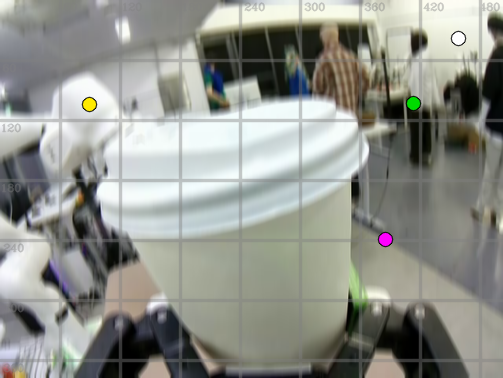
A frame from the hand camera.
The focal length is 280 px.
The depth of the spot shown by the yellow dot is 0.39 m.
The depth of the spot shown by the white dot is 3.91 m.
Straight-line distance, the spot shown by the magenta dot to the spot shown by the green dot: 2.09 m.
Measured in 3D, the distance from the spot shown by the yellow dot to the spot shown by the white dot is 6.27 m.
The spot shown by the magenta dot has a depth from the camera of 2.12 m.
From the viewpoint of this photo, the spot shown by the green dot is 3.14 m away.
